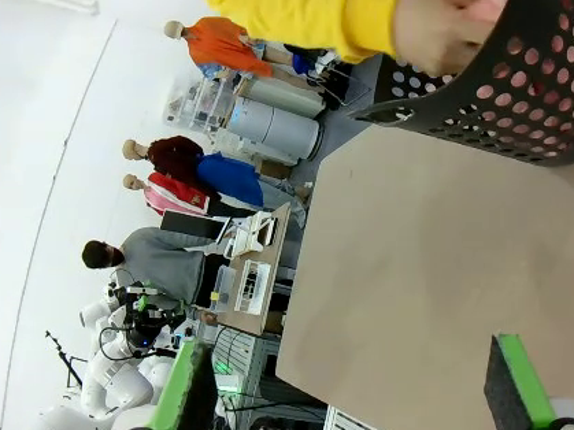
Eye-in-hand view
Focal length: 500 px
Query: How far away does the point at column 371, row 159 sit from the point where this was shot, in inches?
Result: around 40.2 inches
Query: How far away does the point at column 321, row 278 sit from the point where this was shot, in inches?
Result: around 43.7 inches
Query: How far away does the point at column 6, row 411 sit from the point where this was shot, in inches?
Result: around 145.9 inches
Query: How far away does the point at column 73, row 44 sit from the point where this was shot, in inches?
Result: around 167.0 inches
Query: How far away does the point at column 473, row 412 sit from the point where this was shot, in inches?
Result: around 20.2 inches
